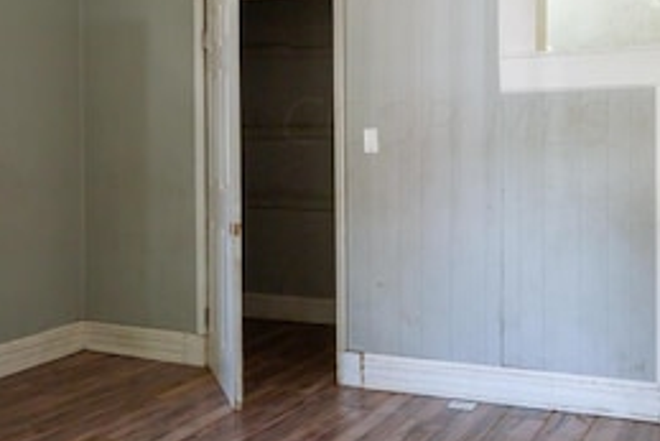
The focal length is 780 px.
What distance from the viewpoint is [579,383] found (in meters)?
3.52

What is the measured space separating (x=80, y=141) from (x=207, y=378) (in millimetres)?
1595

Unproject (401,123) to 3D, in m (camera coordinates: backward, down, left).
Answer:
(-3.85, -0.49, -0.36)

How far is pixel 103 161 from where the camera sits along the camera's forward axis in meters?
4.77

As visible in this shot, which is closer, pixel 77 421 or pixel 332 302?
pixel 77 421

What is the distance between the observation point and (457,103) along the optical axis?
3.68m

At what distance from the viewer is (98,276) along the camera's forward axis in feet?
15.9

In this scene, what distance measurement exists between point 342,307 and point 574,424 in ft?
4.24

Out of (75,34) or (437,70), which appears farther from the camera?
(75,34)

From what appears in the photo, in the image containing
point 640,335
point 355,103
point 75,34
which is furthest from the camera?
point 75,34

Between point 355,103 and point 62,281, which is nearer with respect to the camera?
point 355,103

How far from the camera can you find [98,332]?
4875 millimetres

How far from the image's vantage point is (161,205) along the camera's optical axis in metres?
4.60

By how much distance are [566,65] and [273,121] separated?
276cm

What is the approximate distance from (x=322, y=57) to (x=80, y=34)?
1571 mm

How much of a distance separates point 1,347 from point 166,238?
3.15ft

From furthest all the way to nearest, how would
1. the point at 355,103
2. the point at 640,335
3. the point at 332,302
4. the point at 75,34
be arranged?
the point at 332,302
the point at 75,34
the point at 355,103
the point at 640,335

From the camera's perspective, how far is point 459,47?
11.9 ft

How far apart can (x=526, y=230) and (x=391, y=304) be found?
801mm

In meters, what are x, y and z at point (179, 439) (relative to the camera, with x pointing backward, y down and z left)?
(-3.52, 0.88, 0.59)

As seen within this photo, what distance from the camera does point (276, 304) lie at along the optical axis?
5.76m

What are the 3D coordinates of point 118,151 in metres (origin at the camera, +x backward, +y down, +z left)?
(-4.71, -0.42, 1.19)

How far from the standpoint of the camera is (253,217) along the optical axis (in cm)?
582
